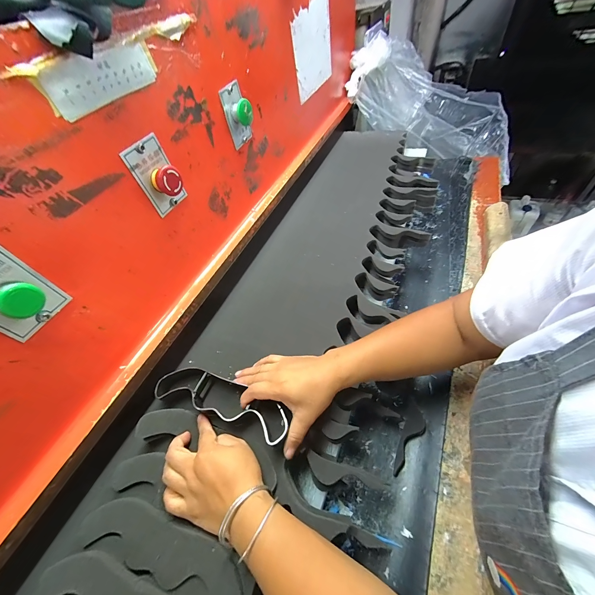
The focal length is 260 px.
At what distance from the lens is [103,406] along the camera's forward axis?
1.131ft

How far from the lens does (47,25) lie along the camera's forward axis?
0.733 ft

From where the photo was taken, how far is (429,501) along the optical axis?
0.350m

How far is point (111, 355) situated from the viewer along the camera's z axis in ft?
1.171

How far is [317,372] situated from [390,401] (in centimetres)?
18.9

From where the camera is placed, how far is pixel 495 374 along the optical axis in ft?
0.855

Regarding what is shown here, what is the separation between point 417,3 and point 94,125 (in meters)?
1.687

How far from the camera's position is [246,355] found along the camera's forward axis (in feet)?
1.439

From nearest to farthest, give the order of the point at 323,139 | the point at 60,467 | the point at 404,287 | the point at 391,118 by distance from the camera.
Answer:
the point at 60,467 < the point at 404,287 < the point at 323,139 < the point at 391,118

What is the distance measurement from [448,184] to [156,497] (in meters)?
1.000

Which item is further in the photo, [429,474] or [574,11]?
[574,11]

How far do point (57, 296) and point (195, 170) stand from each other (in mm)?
257

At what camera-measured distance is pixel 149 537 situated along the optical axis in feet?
0.991

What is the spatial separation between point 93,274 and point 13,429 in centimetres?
18.1

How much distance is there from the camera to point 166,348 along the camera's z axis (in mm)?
410

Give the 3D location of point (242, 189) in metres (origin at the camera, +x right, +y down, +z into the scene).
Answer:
(-0.112, -0.221, 0.529)

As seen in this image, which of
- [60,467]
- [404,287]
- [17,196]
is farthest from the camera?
[404,287]

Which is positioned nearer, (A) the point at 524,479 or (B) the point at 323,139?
(A) the point at 524,479

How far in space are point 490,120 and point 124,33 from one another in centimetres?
108.9

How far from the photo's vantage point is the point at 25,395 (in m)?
0.279

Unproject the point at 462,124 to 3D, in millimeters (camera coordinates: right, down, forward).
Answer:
(587, -615, 918)

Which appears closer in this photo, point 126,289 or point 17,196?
point 17,196

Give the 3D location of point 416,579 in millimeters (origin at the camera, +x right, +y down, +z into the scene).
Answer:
(142, 338, 309)
